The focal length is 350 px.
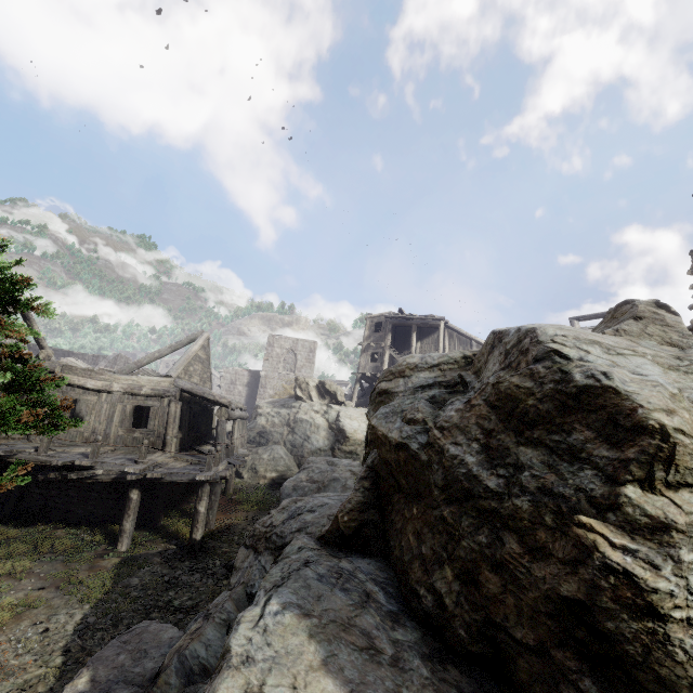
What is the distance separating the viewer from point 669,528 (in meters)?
2.22

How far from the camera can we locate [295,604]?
372cm

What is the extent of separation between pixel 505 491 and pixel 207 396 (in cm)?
1353

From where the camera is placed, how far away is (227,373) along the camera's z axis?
41.9 m

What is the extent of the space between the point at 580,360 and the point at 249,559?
7.45 m

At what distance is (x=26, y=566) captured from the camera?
9.43m

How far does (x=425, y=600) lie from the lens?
3.57m

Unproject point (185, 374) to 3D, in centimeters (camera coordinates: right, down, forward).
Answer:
(-780, 134, 1681)

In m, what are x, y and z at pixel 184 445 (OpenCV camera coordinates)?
(-7.75, 4.74, 16.58)

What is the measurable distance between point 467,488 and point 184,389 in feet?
45.3

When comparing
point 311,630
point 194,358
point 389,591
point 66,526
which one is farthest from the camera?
point 194,358

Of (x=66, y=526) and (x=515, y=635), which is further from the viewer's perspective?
(x=66, y=526)

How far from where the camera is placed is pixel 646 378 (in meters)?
2.82

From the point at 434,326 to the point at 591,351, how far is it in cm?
2695

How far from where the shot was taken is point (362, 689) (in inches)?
118

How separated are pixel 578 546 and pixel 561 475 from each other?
0.53m

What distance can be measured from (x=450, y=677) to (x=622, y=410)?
2.80m

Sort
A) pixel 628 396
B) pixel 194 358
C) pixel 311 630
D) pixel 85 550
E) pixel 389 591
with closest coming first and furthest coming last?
1. pixel 628 396
2. pixel 311 630
3. pixel 389 591
4. pixel 85 550
5. pixel 194 358

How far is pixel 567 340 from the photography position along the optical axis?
3.38 m

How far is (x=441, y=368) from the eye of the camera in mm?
5781

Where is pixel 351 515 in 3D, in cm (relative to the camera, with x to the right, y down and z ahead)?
(7, 249, 510)

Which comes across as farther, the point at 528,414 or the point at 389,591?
the point at 389,591

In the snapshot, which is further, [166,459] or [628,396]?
[166,459]
